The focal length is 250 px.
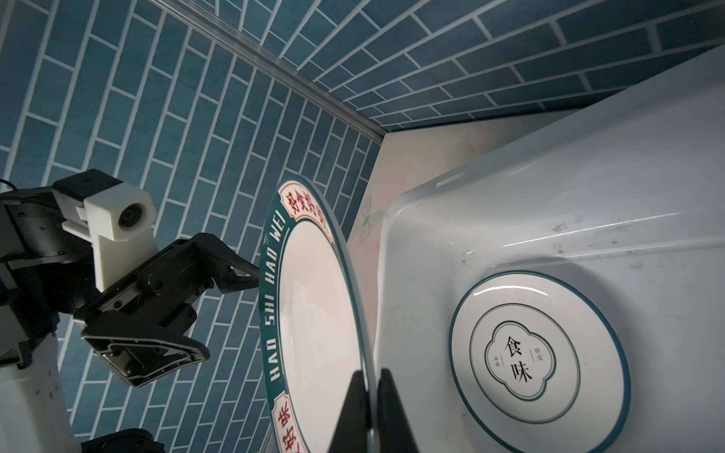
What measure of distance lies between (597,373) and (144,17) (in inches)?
31.73

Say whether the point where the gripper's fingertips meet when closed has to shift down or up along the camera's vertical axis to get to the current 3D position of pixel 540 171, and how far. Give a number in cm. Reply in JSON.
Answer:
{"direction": "up", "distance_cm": 9.9}

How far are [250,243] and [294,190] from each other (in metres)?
0.560

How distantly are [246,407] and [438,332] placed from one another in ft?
2.242

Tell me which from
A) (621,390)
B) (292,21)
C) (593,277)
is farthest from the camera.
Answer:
(292,21)

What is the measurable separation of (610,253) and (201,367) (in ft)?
2.716

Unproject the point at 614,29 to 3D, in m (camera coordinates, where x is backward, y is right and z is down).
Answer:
(-0.239, 0.231, -0.180)

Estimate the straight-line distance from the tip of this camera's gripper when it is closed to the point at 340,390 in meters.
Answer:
0.056

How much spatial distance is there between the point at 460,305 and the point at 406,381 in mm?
121

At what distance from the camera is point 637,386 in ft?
0.730

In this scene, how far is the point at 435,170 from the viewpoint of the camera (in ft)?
1.641

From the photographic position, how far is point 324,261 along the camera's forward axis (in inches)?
5.53

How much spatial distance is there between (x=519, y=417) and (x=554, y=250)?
0.176m

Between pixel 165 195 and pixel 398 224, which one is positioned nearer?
pixel 398 224

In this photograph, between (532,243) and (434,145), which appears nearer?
(532,243)

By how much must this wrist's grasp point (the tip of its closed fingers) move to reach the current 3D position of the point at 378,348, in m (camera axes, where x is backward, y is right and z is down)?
(-0.190, 0.013, 0.070)

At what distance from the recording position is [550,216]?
274 mm

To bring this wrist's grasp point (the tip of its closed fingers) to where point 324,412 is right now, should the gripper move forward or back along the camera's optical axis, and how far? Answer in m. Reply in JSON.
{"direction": "forward", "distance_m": 0.056}

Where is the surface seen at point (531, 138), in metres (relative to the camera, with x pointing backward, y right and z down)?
(-0.209, 0.134, -0.073)

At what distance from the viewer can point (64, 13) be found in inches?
15.94

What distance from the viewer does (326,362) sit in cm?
15.1

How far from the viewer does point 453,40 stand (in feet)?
1.065

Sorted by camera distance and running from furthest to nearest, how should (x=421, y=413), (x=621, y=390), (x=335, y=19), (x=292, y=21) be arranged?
1. (x=292, y=21)
2. (x=335, y=19)
3. (x=421, y=413)
4. (x=621, y=390)

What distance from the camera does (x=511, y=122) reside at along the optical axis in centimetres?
39.3

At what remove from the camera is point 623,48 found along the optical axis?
25.2 cm

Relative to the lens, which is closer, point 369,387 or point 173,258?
point 369,387

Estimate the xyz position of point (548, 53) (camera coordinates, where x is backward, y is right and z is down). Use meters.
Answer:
(-0.291, 0.206, -0.193)
